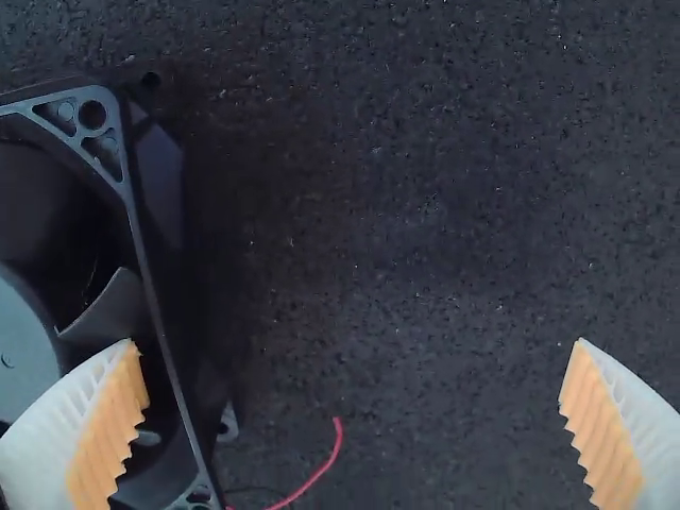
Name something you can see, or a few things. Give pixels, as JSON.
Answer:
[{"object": "thin red wire", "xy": [339, 435]}]

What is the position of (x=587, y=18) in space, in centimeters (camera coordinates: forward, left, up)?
(9.8, -4.8, 5.0)

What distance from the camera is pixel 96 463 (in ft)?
0.292

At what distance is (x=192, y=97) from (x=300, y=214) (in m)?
0.032

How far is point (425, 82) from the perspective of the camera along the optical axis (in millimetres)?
105

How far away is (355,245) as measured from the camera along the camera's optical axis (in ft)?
0.390

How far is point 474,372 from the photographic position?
0.133 m

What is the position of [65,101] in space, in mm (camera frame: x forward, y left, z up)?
(72, 41, 24)

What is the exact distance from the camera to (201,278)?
122mm

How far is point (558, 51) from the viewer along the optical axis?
0.101 meters

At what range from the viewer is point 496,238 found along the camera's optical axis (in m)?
0.118

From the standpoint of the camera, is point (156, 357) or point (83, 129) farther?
point (156, 357)

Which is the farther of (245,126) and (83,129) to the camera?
(245,126)

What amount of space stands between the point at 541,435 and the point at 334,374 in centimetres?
5.9

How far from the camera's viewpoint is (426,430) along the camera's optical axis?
5.53 inches

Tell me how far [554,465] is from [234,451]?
8.9 cm

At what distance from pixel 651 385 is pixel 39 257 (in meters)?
0.149
